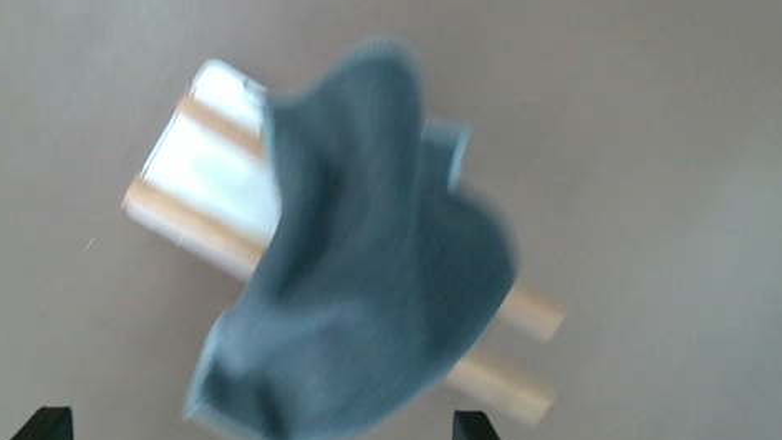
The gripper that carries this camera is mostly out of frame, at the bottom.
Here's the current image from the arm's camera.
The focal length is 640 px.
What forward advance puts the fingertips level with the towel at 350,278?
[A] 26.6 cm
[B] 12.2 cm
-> [B]
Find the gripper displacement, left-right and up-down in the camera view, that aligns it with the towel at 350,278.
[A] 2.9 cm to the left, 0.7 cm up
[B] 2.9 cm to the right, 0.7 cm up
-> [B]
